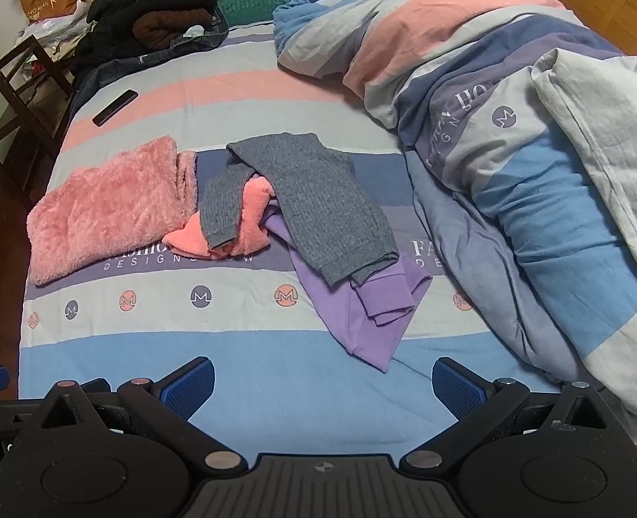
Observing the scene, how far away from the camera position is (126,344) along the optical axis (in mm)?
494

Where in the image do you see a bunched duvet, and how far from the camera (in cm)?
(531, 154), 39.2 cm

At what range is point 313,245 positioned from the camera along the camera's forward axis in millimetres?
487

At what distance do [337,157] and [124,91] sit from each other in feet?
2.60

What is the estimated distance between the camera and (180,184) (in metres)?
0.60

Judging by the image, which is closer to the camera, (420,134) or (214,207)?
(214,207)

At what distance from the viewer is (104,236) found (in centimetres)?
54.7

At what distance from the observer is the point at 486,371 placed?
0.45m

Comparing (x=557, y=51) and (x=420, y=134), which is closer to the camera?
(x=557, y=51)

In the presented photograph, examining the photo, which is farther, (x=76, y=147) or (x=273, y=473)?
(x=76, y=147)

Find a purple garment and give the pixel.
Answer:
(361, 319)

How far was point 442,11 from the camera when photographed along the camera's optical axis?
1.443ft

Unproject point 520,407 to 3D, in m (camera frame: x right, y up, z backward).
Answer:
(0.051, -0.037, -0.070)

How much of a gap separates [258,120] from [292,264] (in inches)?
14.87

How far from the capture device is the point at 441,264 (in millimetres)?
539

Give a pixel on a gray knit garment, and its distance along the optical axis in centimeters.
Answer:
[320,205], 51.5 centimeters

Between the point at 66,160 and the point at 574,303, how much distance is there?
116.3cm

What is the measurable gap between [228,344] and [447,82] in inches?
21.45

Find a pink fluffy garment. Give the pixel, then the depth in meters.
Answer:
(105, 214), 0.565 meters

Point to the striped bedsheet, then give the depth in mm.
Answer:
[242,402], 451 mm

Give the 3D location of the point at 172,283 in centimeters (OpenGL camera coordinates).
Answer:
(-24.7, -3.9, -54.2)

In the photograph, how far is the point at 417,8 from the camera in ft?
1.49
